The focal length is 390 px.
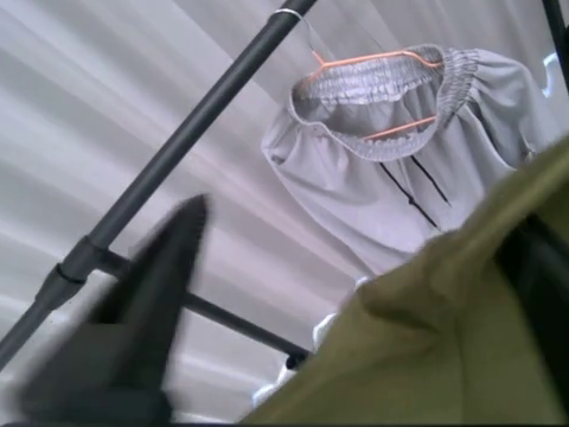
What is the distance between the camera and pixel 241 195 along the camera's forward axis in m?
1.169

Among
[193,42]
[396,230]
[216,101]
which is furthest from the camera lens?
[193,42]

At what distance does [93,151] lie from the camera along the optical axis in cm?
93.1

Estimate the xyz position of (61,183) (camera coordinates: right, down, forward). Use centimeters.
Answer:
(-52.2, -7.1, 93.6)

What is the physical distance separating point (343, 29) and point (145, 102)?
21.92 inches

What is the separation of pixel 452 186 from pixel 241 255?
826mm

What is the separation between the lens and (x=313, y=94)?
514mm

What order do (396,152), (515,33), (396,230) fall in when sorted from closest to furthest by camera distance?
(396,152)
(396,230)
(515,33)

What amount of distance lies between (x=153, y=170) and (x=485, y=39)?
4.349ft

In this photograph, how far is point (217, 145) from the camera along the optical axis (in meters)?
1.071

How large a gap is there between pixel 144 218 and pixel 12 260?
0.304 metres

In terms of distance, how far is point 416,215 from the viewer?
646mm

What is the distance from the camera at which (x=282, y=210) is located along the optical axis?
1.251 m

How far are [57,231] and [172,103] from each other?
1.364 feet

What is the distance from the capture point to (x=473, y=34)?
48.81 inches

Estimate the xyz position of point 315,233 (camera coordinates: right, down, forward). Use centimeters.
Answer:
(11.4, 6.9, 134.8)

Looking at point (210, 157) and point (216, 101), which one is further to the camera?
point (210, 157)

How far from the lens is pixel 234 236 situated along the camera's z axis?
1.218m

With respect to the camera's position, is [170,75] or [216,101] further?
[170,75]

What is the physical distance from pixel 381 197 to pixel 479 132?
0.217 metres

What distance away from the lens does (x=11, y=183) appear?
891 millimetres

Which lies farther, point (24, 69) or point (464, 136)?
point (24, 69)

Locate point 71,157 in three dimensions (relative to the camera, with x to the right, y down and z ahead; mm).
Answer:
(-489, -130, 920)
